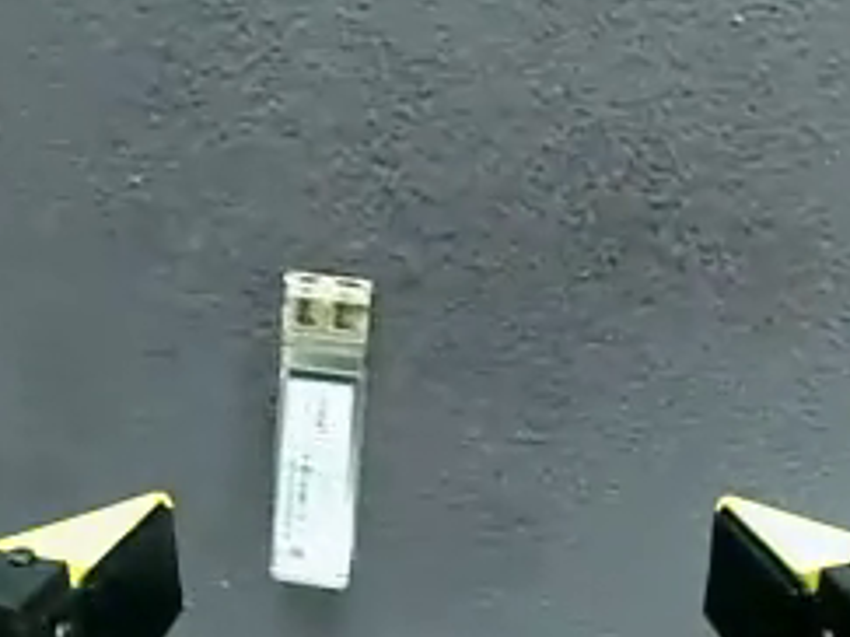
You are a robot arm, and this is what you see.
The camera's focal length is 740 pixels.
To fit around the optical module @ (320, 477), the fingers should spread 14 mm.
